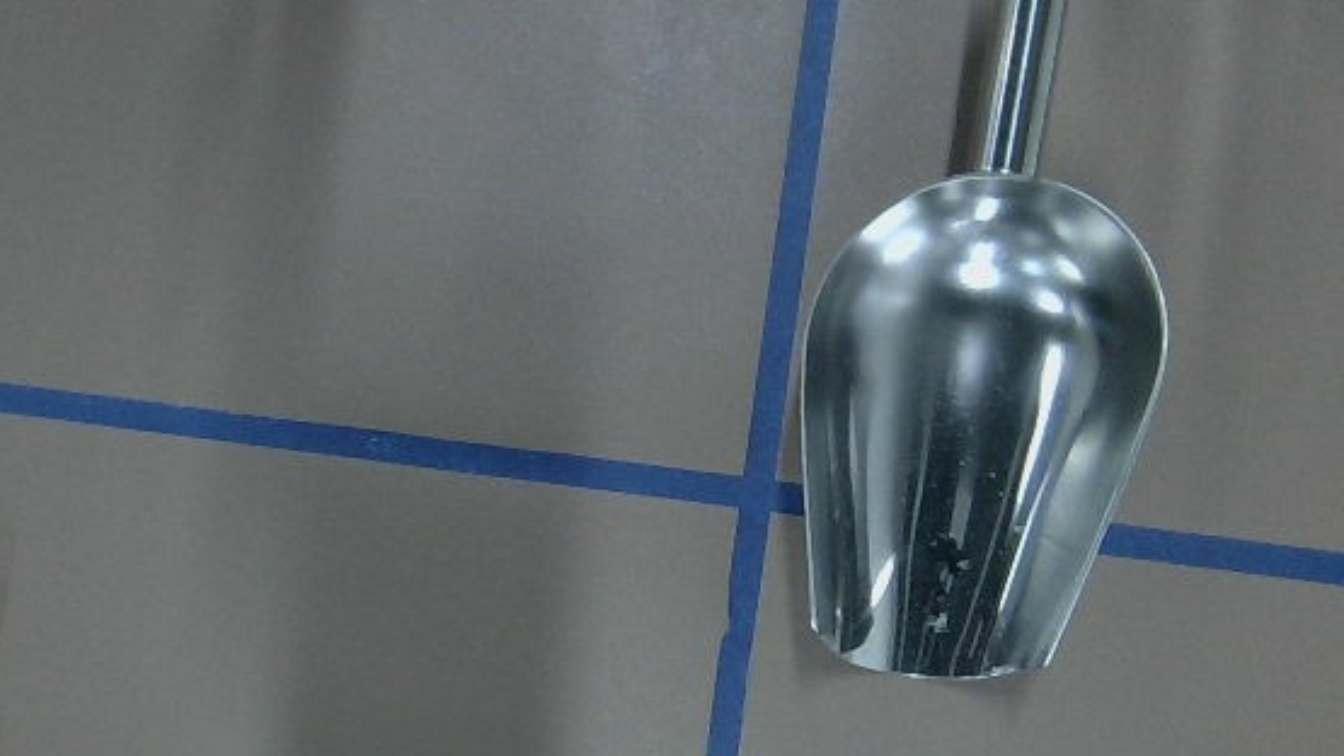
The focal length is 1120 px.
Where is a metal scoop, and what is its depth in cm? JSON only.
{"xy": [979, 449], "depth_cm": 30.4}
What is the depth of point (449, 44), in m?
0.364
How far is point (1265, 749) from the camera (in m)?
0.342
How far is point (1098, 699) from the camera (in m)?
0.346
